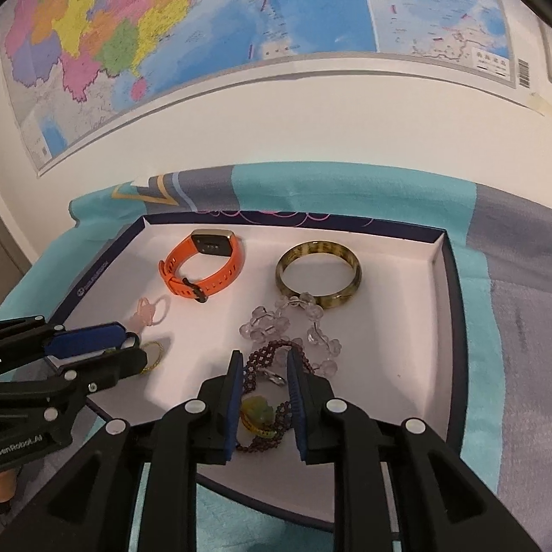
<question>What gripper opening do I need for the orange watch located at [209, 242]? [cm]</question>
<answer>6.6 cm.</answer>
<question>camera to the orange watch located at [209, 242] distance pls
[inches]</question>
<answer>8.5 in.</answer>
